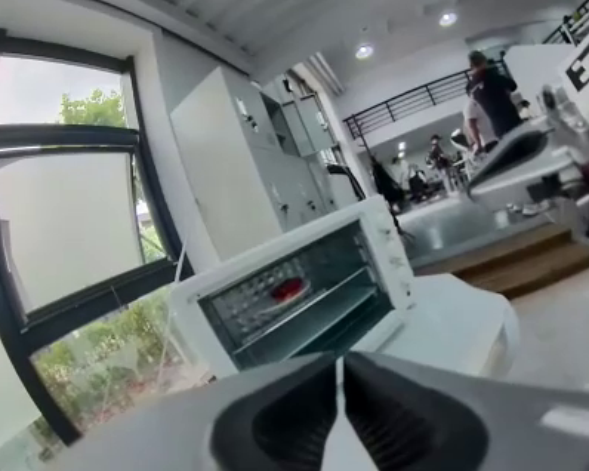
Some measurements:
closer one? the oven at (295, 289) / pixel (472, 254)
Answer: The nearer one is the oven at (295, 289).
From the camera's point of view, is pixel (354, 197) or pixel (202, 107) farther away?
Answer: Pixel (354, 197), it's more distant.
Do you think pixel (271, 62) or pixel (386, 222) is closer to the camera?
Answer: Pixel (386, 222) is closer to the camera.
